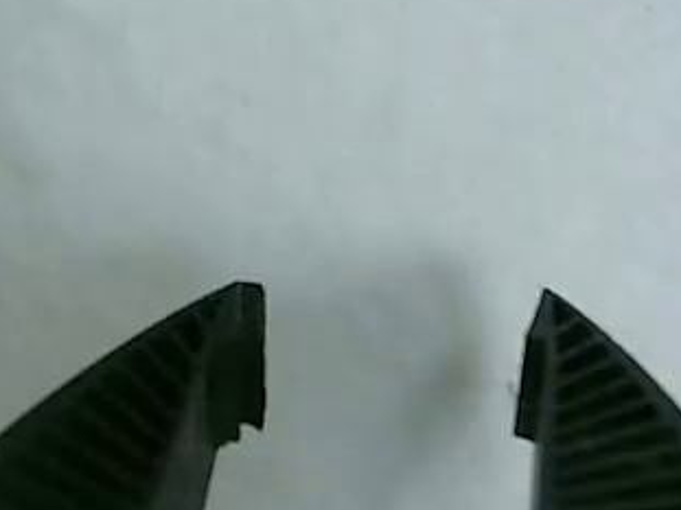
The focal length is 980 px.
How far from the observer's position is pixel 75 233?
0.144 metres

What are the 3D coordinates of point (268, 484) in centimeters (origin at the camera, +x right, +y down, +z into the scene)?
(-1.0, 3.3, 14.3)

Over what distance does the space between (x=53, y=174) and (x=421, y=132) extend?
54mm

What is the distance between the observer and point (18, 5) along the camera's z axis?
14.6cm

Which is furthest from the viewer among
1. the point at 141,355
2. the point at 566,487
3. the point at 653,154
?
the point at 653,154

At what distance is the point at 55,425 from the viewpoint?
0.339 feet

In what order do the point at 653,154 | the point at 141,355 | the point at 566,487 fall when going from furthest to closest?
the point at 653,154 → the point at 141,355 → the point at 566,487

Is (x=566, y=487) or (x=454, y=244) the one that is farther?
(x=454, y=244)

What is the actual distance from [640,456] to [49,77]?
9.7cm

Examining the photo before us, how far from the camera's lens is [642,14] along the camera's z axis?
143mm

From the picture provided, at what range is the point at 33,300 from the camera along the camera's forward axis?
0.478 ft

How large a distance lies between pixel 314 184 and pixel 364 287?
0.66 inches

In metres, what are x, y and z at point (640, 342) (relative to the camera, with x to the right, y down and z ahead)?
(0.043, 0.012, 0.143)

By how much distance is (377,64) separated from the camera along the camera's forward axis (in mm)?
145

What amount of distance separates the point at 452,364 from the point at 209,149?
1.85 inches

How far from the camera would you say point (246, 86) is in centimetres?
14.5

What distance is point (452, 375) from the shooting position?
0.471 ft

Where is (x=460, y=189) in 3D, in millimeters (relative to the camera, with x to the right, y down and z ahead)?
(18, -10, 143)

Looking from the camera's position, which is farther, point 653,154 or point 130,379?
point 653,154

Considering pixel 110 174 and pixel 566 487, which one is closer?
pixel 566 487

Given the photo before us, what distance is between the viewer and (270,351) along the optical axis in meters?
0.145

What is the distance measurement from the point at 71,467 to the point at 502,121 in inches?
3.09

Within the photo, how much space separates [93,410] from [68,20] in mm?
67
